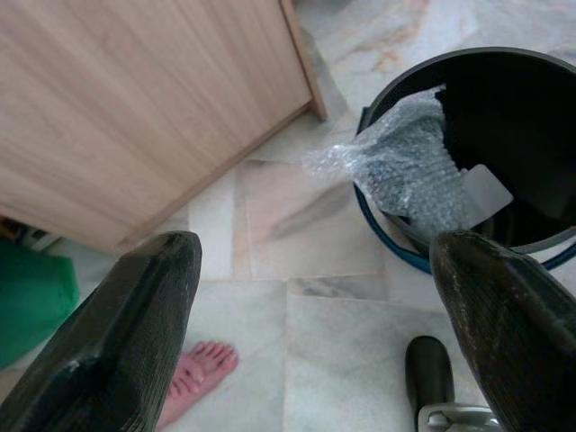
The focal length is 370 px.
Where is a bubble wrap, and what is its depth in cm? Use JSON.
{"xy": [399, 162], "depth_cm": 48.9}
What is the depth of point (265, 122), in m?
0.77
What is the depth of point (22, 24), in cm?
43.0
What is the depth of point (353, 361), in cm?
66.4
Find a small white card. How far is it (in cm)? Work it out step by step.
Location: (489, 195)
Edges: (464, 175), (492, 214)
Size in pixels = sqrt((492 - 464)^2 + (214 - 175)^2) = 48 px
True size ≈ 8.8 cm
Depth = focal length * true size / size in pixels = 370 * 8.8 / 48 = 67.8 cm
